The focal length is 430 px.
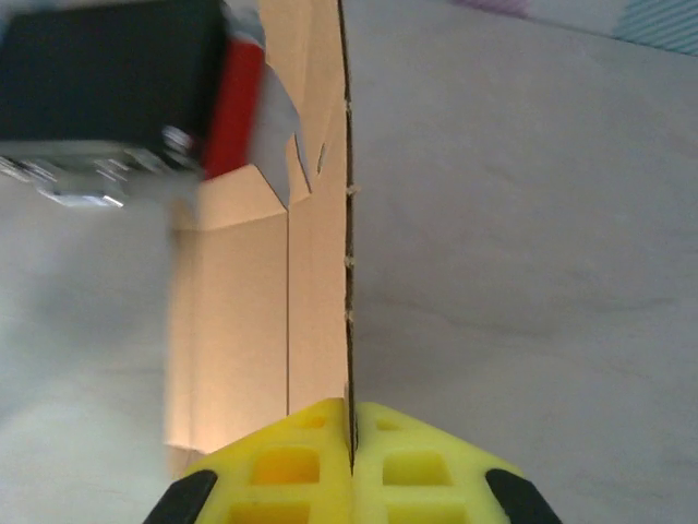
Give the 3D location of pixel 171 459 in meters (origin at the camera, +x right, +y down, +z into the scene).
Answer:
(-0.157, 0.178, 0.388)

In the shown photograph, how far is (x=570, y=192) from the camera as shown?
395mm

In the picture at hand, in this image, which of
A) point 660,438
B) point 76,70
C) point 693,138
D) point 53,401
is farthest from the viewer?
point 76,70

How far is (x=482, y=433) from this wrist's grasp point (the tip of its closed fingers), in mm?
298

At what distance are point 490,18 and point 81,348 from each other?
1.860 feet

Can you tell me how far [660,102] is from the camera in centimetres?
40.6

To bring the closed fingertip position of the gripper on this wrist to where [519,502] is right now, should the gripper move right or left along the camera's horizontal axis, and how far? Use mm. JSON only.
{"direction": "right", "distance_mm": 22}

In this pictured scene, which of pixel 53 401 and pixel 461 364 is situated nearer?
pixel 461 364

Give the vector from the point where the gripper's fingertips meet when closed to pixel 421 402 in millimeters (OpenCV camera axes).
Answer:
(65, 83, 272)

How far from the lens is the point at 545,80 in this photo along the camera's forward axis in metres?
0.436

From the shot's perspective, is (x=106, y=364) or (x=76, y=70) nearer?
(x=106, y=364)

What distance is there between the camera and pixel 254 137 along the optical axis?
0.481 metres

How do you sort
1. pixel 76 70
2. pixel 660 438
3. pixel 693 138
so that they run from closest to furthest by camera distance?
1. pixel 660 438
2. pixel 693 138
3. pixel 76 70

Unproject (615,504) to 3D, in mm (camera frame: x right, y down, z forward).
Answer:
(203, 180, 317)

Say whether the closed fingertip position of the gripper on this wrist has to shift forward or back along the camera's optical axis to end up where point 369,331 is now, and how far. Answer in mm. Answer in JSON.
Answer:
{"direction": "forward", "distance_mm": 299}

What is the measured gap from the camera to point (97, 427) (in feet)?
1.349

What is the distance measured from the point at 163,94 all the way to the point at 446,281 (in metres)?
0.342

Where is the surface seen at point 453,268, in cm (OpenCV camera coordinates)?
(10.1, 0.4, 39.5)

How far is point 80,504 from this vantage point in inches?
15.41

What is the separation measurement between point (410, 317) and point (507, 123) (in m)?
0.219

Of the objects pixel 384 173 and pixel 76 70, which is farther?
pixel 76 70

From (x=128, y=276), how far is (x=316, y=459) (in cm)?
44.8

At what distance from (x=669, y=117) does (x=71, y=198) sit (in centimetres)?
63.5

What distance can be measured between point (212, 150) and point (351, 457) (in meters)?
0.423

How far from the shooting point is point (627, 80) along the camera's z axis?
420mm

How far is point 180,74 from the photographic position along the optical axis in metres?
0.443

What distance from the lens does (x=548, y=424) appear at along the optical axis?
13.46 inches
